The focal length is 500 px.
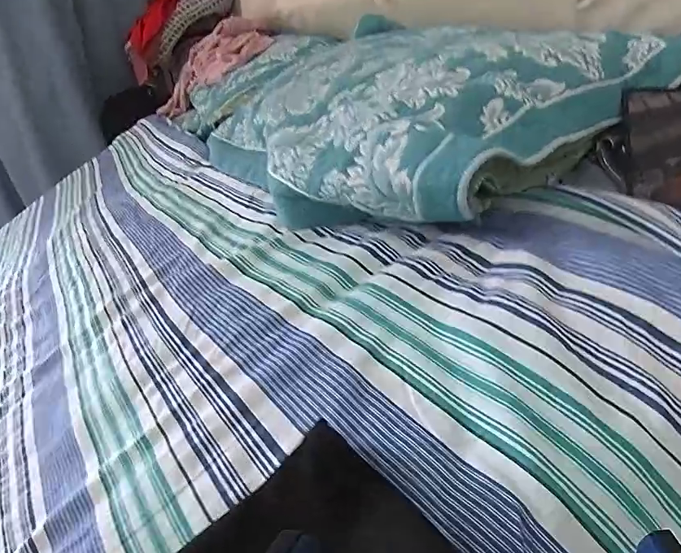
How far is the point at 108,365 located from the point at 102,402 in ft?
0.184

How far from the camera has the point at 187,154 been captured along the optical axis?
3.058ft

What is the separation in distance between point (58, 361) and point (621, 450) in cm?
59.2

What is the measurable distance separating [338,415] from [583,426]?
5.69 inches

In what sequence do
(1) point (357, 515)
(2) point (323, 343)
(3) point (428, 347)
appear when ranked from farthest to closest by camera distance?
(2) point (323, 343)
(3) point (428, 347)
(1) point (357, 515)

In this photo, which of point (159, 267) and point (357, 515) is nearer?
point (357, 515)

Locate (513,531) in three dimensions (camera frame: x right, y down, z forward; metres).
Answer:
(0.075, 0.113, 0.192)

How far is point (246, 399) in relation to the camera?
34.1 cm

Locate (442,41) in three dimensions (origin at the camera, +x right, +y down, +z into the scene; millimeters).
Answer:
(102, -292, 560)

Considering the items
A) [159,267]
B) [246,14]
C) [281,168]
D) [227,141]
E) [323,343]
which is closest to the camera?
[323,343]

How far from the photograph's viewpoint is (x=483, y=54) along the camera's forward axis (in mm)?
441

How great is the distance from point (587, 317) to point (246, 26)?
51.08 inches

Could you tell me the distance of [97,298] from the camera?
0.633 meters

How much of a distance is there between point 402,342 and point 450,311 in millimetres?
40

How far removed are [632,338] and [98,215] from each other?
964 mm

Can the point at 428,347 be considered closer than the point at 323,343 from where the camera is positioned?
Yes

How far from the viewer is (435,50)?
49.9 cm

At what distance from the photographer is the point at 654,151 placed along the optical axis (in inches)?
15.17

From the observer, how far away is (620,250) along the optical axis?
12.42 inches

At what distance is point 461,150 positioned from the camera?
362 millimetres

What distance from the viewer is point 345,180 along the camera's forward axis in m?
0.438

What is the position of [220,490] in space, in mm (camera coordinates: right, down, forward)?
(-78, 124, 281)

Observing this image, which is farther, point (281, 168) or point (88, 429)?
point (281, 168)
